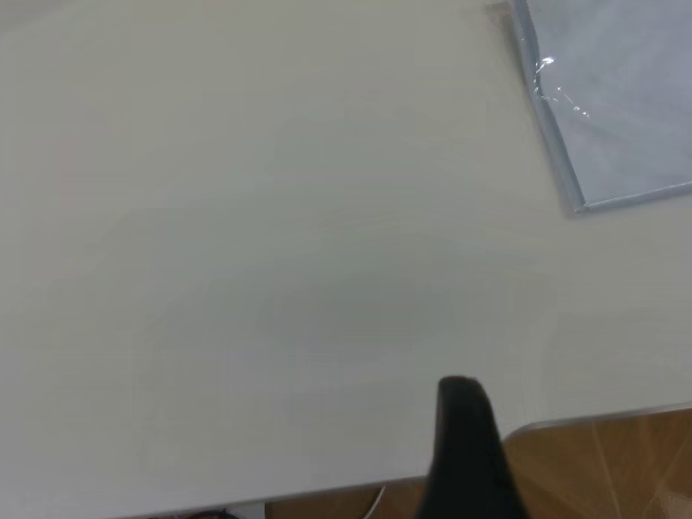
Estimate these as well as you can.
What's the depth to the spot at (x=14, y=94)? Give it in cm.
It's about 61.0 cm away.
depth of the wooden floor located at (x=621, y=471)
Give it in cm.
Its depth is about 113.4 cm.
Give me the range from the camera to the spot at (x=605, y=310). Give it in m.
Approximately 0.488 m.
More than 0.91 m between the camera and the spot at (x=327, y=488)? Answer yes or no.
No
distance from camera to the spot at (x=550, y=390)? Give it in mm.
464 mm.
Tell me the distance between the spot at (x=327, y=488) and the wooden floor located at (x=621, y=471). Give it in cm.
~86.9 cm
